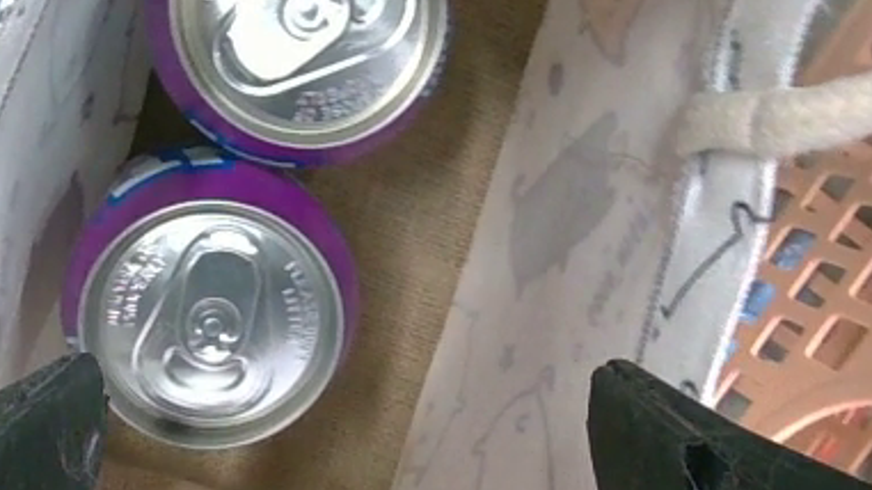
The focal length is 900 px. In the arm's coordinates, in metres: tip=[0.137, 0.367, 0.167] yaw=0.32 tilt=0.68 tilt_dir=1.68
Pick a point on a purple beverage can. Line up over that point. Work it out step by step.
Purple beverage can: pixel (213, 280)
Going straight down, the gripper lands at: (332, 299)
Error right in the picture ≈ -0.025 m
Error up in the picture ≈ 0.005 m
Picture right, in the arm's axes = (cos(yaw), sin(yaw)) = (cos(0.32), sin(0.32)) = (0.949, 0.315)
Picture up, in the arm's axes = (-sin(yaw), cos(yaw)) = (-0.315, 0.949)
Move = error right · picture right + error up · picture up = -0.025 · (0.949, 0.315) + 0.005 · (-0.315, 0.949) = (-0.025, -0.003) m
New position = tip + move = (0.137, 0.367) + (-0.025, -0.003) = (0.112, 0.364) m
Length of the move = √((-0.025)² + (-0.003)²) = 0.025 m
Lined up before the move (within 0.02 m)? 0.025 ≥ 0.02, so no
